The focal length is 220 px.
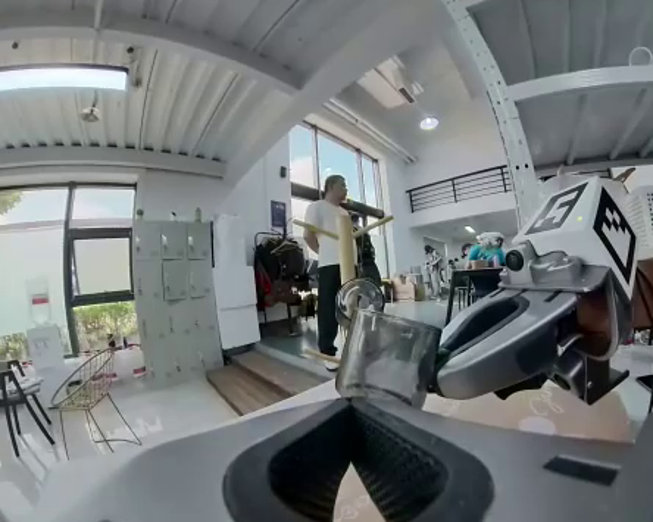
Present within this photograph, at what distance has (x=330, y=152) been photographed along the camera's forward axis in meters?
5.55

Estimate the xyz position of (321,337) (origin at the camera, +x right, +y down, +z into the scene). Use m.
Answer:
(-0.049, 0.640, 1.792)

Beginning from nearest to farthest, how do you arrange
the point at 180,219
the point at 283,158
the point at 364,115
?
the point at 180,219 → the point at 283,158 → the point at 364,115

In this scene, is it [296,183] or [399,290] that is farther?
[399,290]

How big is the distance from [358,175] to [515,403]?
6559 millimetres

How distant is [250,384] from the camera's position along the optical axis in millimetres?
1877

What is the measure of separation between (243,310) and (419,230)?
6.69 meters

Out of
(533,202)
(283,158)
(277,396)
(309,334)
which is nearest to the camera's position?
(533,202)

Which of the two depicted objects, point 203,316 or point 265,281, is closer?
point 203,316

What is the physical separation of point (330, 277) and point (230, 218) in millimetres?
1796

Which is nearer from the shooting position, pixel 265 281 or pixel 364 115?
pixel 265 281

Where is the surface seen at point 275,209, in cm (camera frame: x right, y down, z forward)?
(-88.4, -90.5, 386.7)

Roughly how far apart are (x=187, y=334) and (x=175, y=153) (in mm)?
2416

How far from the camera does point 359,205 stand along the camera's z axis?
6013 millimetres

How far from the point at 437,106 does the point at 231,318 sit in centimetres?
714.8

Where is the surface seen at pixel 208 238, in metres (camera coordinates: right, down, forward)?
(-1.456, -0.294, 2.617)

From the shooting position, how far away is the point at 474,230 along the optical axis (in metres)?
6.59

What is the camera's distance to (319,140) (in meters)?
5.33

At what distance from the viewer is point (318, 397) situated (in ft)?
1.39

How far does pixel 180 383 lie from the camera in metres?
2.10

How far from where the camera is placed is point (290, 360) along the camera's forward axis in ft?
7.04

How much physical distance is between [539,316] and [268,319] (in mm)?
3429

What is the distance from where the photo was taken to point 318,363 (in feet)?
6.20
